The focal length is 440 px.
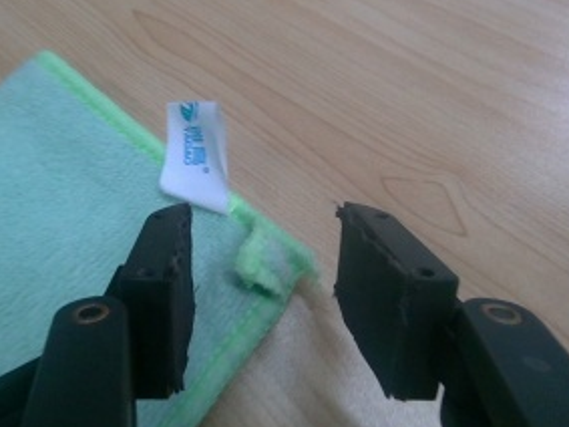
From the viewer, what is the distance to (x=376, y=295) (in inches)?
3.39

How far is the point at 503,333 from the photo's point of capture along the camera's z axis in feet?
0.22

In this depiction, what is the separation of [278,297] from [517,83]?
0.407 feet

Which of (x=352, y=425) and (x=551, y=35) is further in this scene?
(x=551, y=35)

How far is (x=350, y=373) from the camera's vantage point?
0.406 ft

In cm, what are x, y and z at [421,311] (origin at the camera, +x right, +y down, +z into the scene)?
(2.2, 1.6, 7.6)

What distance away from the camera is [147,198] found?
14.2 cm

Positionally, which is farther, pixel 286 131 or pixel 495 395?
pixel 286 131

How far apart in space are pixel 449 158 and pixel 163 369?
0.404 ft

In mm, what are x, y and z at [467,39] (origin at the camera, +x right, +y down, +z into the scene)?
(72, -70, 185)

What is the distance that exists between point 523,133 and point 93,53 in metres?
0.17

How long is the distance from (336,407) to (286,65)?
4.84 inches

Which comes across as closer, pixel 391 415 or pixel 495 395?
pixel 495 395

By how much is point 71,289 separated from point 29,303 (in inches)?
0.52

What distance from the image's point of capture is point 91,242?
0.13 m

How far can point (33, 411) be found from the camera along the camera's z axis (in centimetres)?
4.8

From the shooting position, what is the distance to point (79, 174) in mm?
144

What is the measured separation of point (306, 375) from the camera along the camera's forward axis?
122mm

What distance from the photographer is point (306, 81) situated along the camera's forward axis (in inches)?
6.67

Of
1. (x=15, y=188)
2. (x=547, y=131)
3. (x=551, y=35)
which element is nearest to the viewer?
(x=15, y=188)

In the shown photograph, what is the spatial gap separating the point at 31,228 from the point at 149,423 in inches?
2.88

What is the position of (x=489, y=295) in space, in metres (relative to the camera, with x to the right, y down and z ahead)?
(0.060, 0.024, 0.138)

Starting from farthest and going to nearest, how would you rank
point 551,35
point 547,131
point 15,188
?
point 551,35, point 547,131, point 15,188
